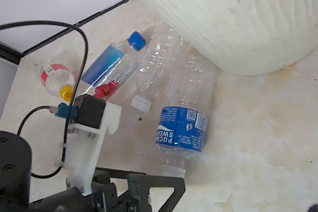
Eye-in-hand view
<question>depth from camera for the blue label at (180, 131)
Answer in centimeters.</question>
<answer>30.4 cm</answer>
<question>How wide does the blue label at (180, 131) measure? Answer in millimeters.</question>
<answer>61 mm</answer>
